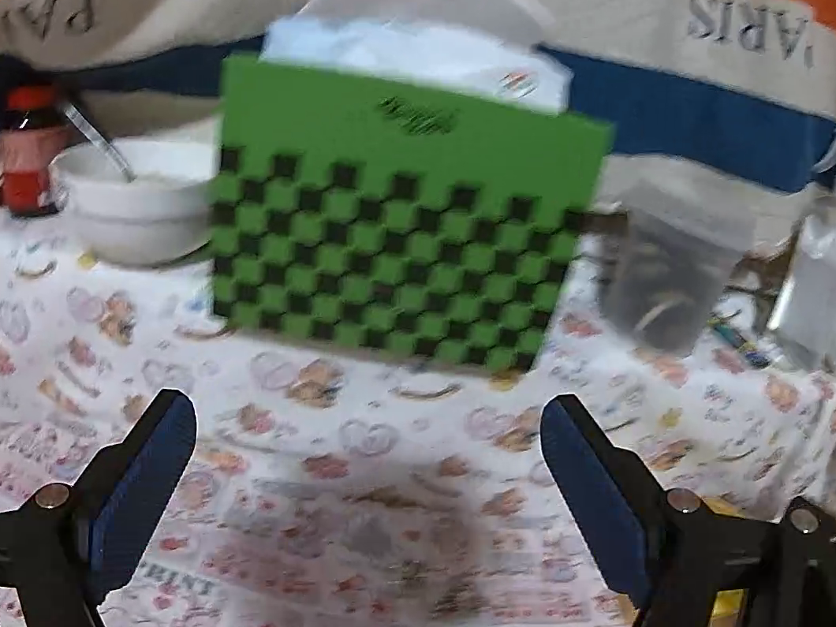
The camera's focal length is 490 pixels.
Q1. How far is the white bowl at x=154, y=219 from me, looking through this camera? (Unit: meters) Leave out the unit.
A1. 0.243

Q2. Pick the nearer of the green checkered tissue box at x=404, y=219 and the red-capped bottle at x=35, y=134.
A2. green checkered tissue box

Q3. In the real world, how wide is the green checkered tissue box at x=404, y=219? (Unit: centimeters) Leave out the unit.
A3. 17.0

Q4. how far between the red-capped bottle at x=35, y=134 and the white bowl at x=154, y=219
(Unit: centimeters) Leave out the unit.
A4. 15.0

